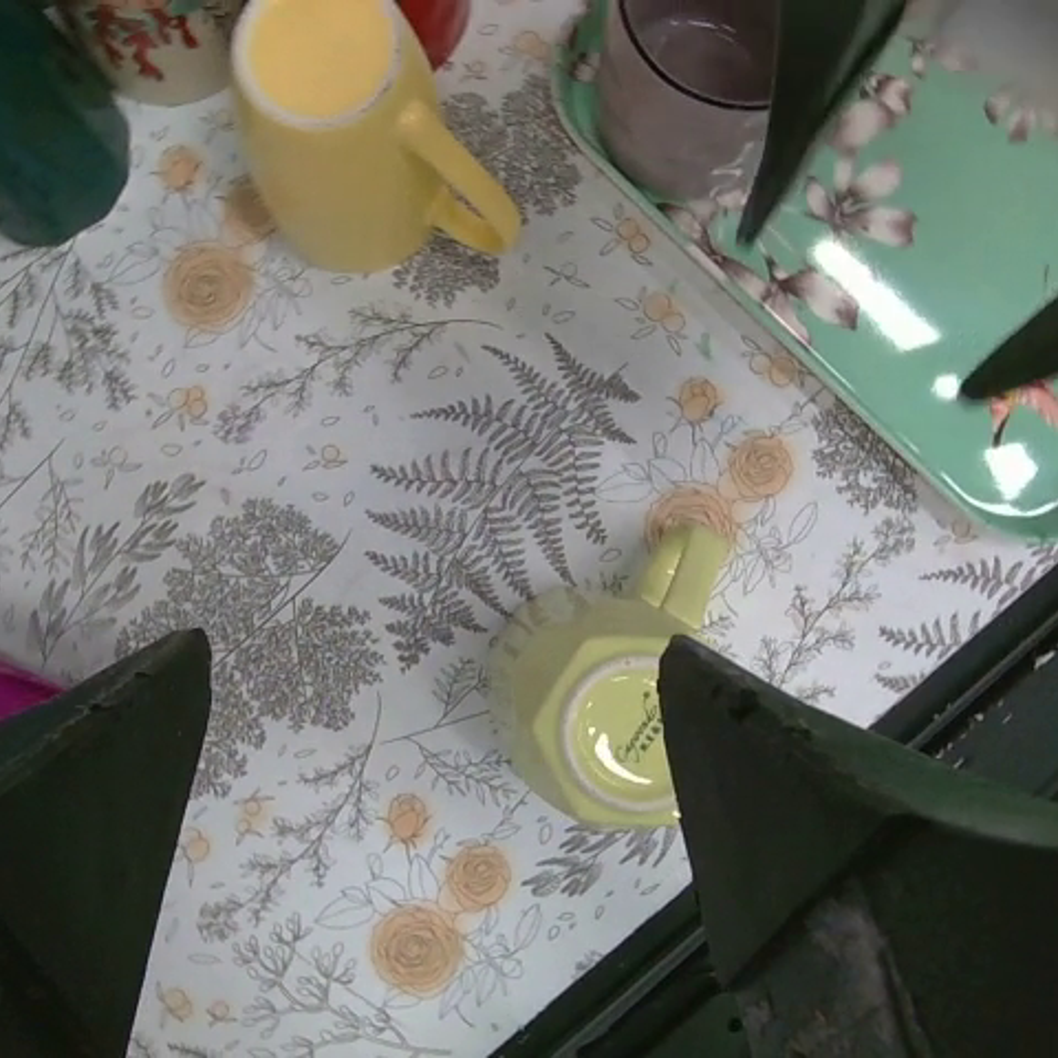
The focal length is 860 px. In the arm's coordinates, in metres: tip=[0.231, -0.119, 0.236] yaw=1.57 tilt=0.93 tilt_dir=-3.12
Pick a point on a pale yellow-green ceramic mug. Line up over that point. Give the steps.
Pale yellow-green ceramic mug: pixel (576, 706)
Going straight down, the gripper lands at: (448, 616)
Offset right in the picture ≈ 0.040 m
Offset up in the picture ≈ -0.023 m
Picture right, in the arm's axes = (cos(yaw), sin(yaw)) = (cos(1.57), sin(1.57)) = (0.001, 1.000)
Picture up, in the arm's axes = (-sin(yaw), cos(yaw)) = (-1.000, 0.001)
Move = offset right * picture right + offset up * picture up = 0.040 * (0.001, 1.000) + (-0.023) * (-1.000, 0.001) = (0.023, 0.040) m
Goal = tip + move = (0.231, -0.119) + (0.023, 0.040) = (0.254, -0.079) m
Distance to move = sqrt(0.023^2 + 0.040^2) = 0.046 m
Lined up before the move (within 0.02 m)? 0.046 >= 0.02, so no
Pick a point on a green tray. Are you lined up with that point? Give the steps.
Green tray: pixel (977, 214)
Going straight down, the gripper lands at: (448, 616)
Offset right in the picture ≈ 0.227 m
Offset up in the picture ≈ 0.175 m
Picture right, in the arm's axes = (cos(yaw), sin(yaw)) = (cos(1.57), sin(1.57)) = (0.001, 1.000)
Picture up, in the arm's axes = (-sin(yaw), cos(yaw)) = (-1.000, 0.001)
Move = offset right * picture right + offset up * picture up = 0.227 * (0.001, 1.000) + 0.175 * (-1.000, 0.001) = (-0.175, 0.227) m
Goal = tip + move = (0.231, -0.119) + (-0.175, 0.227) = (0.056, 0.108) m
Distance to move = sqrt((-0.175)^2 + 0.227^2) = 0.287 m
Lined up (within 0.02 m)? 0.287 >= 0.02, so no
